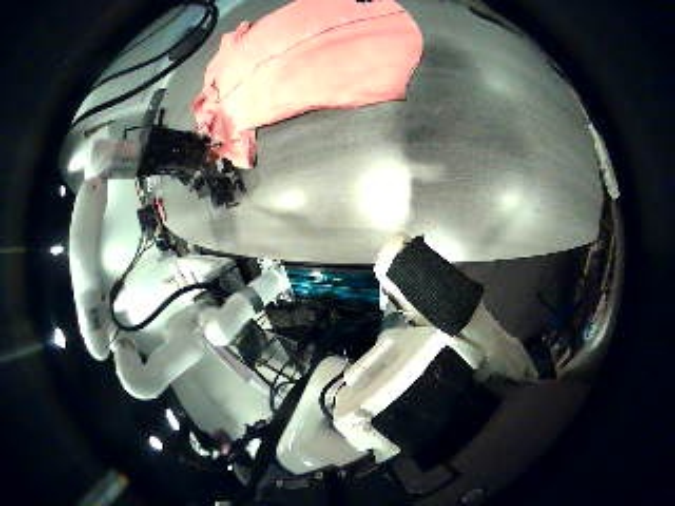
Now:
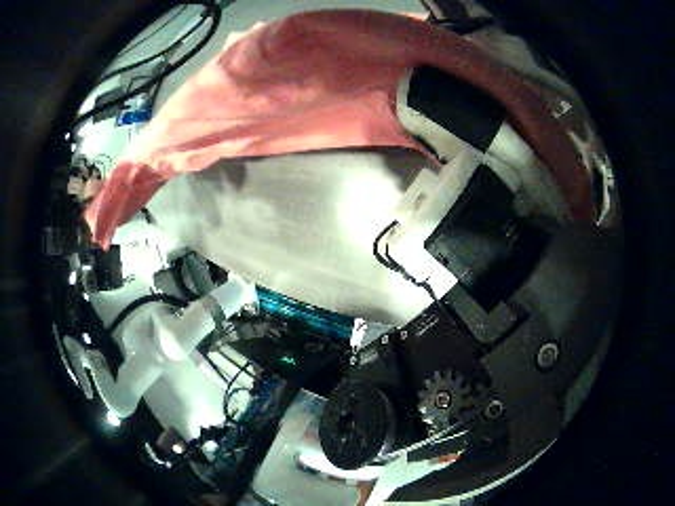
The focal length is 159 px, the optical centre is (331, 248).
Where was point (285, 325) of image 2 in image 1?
[319, 307]
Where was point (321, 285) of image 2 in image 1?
[336, 239]
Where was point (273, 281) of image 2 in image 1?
[298, 250]
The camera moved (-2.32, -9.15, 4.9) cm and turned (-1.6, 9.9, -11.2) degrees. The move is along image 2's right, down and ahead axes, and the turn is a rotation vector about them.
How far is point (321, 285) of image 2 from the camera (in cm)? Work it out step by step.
Same point in image 1: (336, 239)
Lens distortion: small
Without the rotation = (336, 239) rotated by (1.6, -9.9, 11.2) degrees = (311, 233)
Parallax in y = 233 − 285 = -52 px
Pixels from centre = 233 − 248 = -15 px
Depth = (focal length × move down − pixels from centre × move ahead) ÷ parallax = (159 × (-9.15) − (-15) × 4.9) ÷ (-52) = (-1454.85 − (-73.5)) ÷ (-52) = -1381.35 ÷ (-52) = 26.6 cm
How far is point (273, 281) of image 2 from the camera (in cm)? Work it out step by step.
Same point in image 1: (298, 250)
Lens distortion: small
Without the rotation = (298, 250) rotated by (1.6, -9.9, 11.2) degrees = (269, 236)
Parallax in y = 236 − 281 = -45 px
Pixels from centre = 236 − 248 = -12 px
Depth = (focal length × move down − pixels from centre × move ahead) ÷ parallax = (159 × (-9.15) − (-12) × 4.9) ÷ (-45) = (-1454.85 − (-58.8)) ÷ (-45) = -1396.05 ÷ (-45) = 31.0 cm
